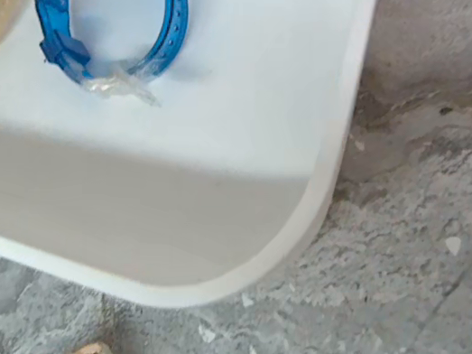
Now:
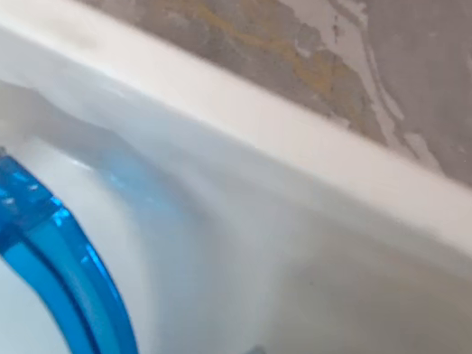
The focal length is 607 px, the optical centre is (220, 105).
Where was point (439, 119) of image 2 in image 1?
out of view
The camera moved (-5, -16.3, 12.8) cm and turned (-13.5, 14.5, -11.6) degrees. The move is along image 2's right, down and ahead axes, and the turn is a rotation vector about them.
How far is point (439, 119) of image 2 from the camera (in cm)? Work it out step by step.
Match in image 1: out of view, so can't triangulate
Estimated depth: about 12.8 cm
